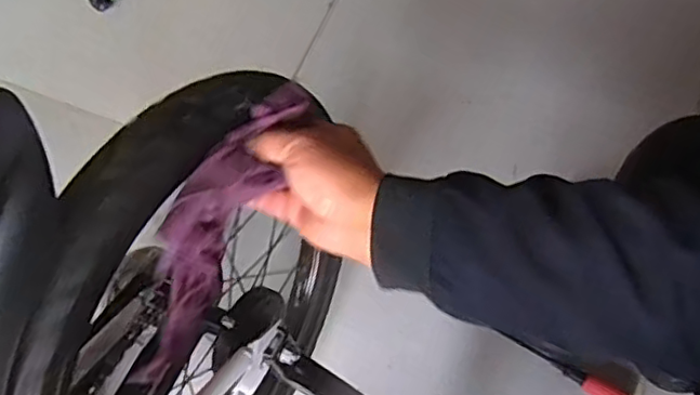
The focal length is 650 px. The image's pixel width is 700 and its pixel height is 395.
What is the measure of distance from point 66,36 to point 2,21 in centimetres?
9.6

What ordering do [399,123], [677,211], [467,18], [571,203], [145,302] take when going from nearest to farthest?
1. [677,211]
2. [571,203]
3. [145,302]
4. [399,123]
5. [467,18]

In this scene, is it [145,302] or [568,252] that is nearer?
[568,252]

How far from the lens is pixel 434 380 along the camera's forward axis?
0.852 meters

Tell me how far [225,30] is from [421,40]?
332 mm

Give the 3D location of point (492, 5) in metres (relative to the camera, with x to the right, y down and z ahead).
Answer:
(0.244, -0.327, 1.098)

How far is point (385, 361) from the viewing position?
0.851 m

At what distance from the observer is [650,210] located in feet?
1.189

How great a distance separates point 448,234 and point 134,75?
0.782 m

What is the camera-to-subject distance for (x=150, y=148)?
437mm

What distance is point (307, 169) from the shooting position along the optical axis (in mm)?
453

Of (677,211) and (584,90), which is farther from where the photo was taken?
(584,90)

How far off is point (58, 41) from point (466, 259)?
0.854m

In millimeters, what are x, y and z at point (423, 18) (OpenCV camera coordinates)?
(122, -295, 1069)

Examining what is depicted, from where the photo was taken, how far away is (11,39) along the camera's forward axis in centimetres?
101.6

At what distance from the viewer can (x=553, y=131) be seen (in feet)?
3.185

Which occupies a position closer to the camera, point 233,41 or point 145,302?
point 145,302

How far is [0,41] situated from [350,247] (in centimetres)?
81.3

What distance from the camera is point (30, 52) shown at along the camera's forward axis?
101.4cm

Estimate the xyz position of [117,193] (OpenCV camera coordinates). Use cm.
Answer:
(-14.5, -0.3, 41.5)

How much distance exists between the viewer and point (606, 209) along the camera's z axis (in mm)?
379

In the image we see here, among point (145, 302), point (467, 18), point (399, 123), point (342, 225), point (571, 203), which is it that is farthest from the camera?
point (467, 18)

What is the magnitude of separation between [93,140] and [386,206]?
67.9 cm
